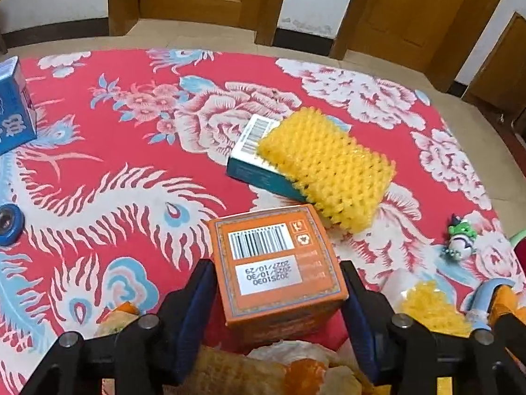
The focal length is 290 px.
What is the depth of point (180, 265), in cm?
14.8
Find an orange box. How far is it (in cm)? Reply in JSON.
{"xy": [277, 257], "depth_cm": 10.4}
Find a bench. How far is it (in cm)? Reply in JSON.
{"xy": [118, 117], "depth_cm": 20.3}
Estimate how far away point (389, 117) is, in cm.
28.9
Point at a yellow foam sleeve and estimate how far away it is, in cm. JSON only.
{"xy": [323, 168], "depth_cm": 16.8}
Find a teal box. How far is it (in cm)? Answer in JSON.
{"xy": [253, 164], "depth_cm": 17.7}
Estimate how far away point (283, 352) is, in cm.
11.3
